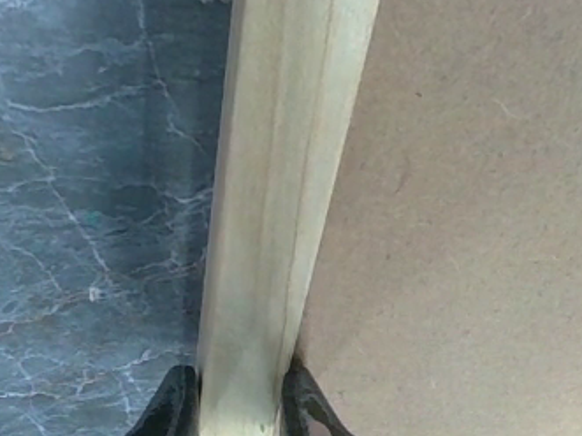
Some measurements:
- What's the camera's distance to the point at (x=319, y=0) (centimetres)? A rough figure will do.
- Around 10 cm.
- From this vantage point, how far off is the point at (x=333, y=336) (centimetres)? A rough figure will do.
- Roughly 14 cm from the viewpoint.
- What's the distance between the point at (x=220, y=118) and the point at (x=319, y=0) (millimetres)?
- It's about 26 mm.
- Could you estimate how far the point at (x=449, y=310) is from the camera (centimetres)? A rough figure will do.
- That's 14 cm.
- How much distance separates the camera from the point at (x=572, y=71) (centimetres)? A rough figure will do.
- Roughly 11 cm from the viewpoint.
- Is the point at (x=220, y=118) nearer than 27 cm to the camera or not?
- yes
